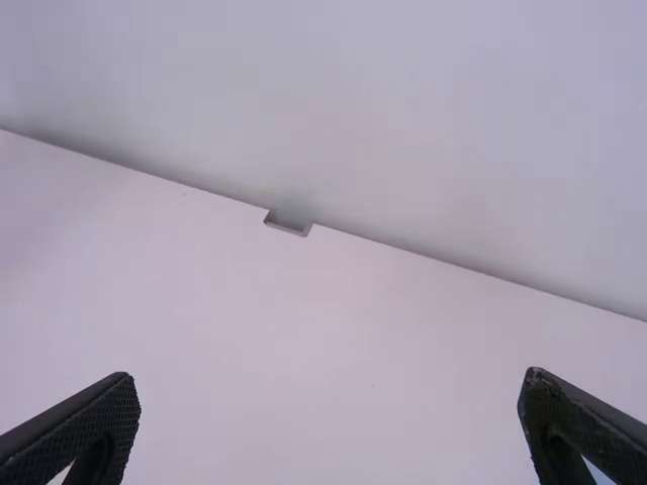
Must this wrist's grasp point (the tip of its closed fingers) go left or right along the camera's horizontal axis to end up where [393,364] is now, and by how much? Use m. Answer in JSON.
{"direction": "right", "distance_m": 0.074}

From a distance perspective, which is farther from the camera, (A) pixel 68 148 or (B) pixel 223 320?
(A) pixel 68 148

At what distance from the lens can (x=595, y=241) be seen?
0.478m

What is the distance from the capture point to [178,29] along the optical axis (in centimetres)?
45.6

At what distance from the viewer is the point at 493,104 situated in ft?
1.335

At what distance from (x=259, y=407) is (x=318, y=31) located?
15.13 inches

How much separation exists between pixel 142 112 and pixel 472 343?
1.746 feet

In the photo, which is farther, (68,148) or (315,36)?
(68,148)

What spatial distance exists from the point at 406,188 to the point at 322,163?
4.46 inches

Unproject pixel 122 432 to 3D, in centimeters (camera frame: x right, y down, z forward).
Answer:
(-4.6, 4.2, 8.9)

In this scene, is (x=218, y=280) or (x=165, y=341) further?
(x=218, y=280)

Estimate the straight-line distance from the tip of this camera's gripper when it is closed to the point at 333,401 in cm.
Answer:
32.1

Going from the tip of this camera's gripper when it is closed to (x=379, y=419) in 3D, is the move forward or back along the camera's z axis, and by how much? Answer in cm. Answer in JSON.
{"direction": "forward", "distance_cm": 29.1}

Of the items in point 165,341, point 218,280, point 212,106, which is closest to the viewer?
point 165,341

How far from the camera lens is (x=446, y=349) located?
450mm

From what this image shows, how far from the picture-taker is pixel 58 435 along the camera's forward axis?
0.068m

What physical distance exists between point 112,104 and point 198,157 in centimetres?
13.9

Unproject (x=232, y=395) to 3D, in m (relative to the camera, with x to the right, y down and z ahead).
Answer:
(-0.090, 0.144, 0.384)

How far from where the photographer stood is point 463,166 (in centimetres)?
46.3

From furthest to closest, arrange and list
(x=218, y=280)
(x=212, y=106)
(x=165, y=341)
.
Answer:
(x=212, y=106), (x=218, y=280), (x=165, y=341)

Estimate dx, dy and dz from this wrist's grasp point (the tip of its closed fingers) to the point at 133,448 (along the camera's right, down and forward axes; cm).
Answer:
(-16.7, 14.0, 24.7)

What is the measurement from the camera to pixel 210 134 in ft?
1.780

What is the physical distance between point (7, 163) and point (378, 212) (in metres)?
0.539

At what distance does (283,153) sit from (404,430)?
1.185ft

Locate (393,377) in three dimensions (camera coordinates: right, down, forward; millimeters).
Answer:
(73, 138, 418)

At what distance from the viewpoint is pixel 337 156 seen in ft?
1.660

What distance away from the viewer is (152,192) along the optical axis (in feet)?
1.850
